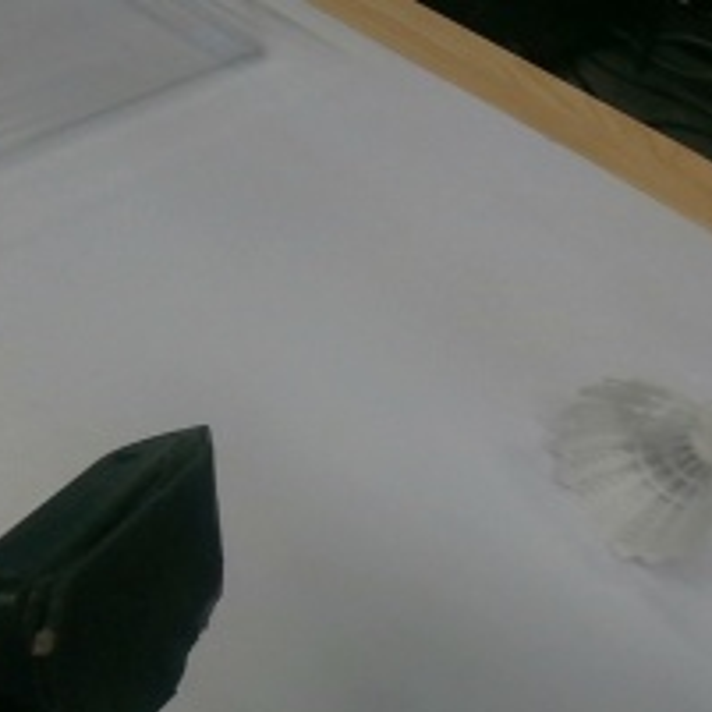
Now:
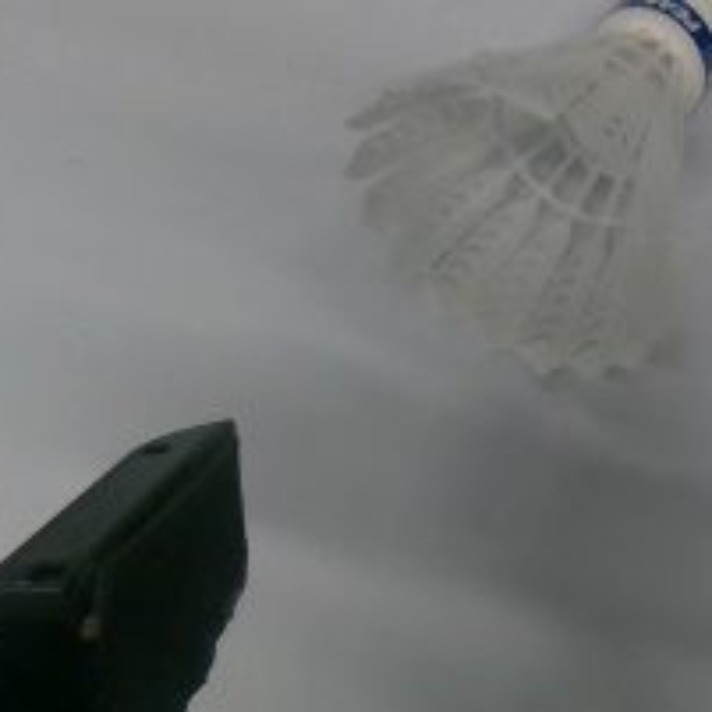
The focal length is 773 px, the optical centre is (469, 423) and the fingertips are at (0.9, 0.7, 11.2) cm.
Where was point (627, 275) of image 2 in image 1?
[683, 528]
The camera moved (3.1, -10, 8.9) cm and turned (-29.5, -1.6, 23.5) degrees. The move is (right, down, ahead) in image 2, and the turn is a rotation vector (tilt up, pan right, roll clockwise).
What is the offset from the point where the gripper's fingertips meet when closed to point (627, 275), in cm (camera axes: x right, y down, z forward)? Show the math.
Match in image 1: (683, 528)
Lens distortion: small
Corrected for the turn = (683, 528) rotated by (29.5, 1.6, -23.5) degrees = (667, 11)
Disparity in y = 11 - 275 = -264 px
Pixels from centre = 11 - 423 = -412 px
Depth = (focal length * move down - pixels from centre * move ahead) / disparity = (773 * (-10) - (-412) * 8.9) / (-264) = (-7730 - (-3666.8)) / (-264) = -4063.2 / (-264) = 15.4 cm
Right of the camera = (x - centre x) * depth / focal length = (627 - 469) * 15.4 / 773 = 3.1 cm
Down from the camera = (y - centre y) * depth / focal length = (275 - 423) * 15.4 / 773 = -2.9 cm
From the fingertips = (right, down, depth) - fingertips = (3.1, -2.9, 15.4) - (0.9, 0.7, 11.2) = (2.2, -3.6, 4.2) cm
Would closing now pinch that exact spot? no
